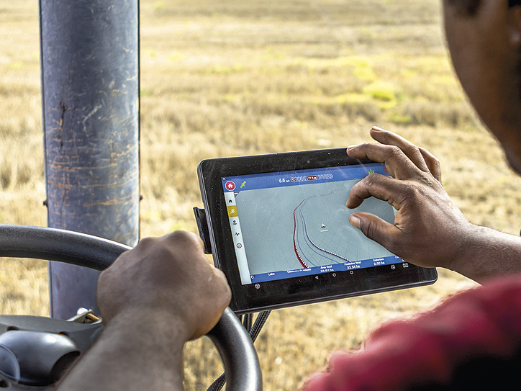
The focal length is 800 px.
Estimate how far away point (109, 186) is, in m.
1.06
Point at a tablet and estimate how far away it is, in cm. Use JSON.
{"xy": [296, 229], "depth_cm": 88.4}
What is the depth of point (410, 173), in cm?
88.2
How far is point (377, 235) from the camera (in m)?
0.88
